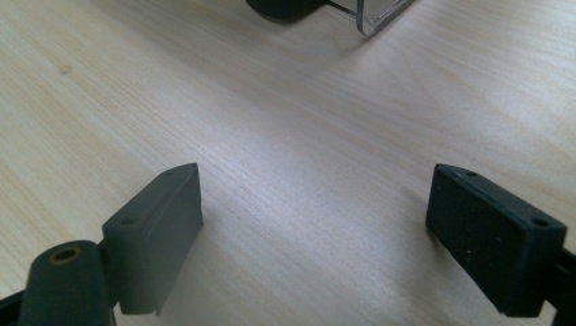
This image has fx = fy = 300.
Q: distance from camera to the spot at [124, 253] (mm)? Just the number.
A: 57
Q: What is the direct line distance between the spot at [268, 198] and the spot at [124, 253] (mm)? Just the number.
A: 56
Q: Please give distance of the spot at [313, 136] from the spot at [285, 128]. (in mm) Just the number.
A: 12
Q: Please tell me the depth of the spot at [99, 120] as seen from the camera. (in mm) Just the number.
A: 125
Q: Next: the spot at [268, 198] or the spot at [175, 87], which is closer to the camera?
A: spot at [268, 198]
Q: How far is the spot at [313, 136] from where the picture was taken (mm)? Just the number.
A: 120
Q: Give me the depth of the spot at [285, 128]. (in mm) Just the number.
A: 122
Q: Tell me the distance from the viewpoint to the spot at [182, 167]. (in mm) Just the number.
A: 85
